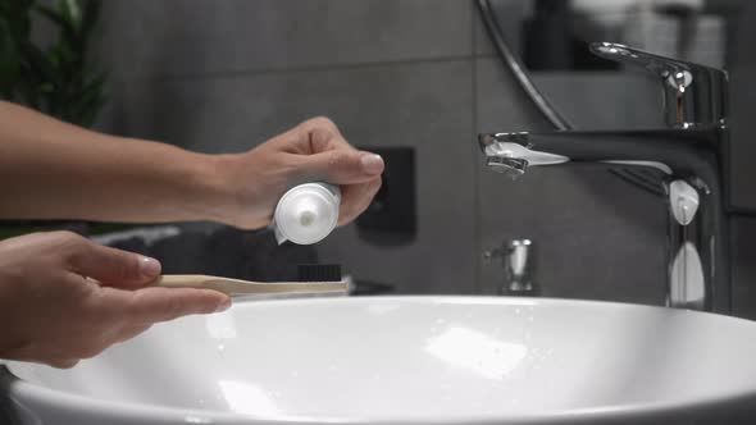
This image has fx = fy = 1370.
Judging by the image, how wide do you think the faucet handle at pixel [678, 85] is?
Approximately 3.7 centimetres.
The chrome faucet at pixel [657, 168] — real length?
About 18.5 centimetres, I think.
how long is the thing, the faucet spout at pixel [611, 149]
It's 14.8 centimetres long.
Need the faucet handle at pixel [678, 85]'s length.
around 9.3 centimetres
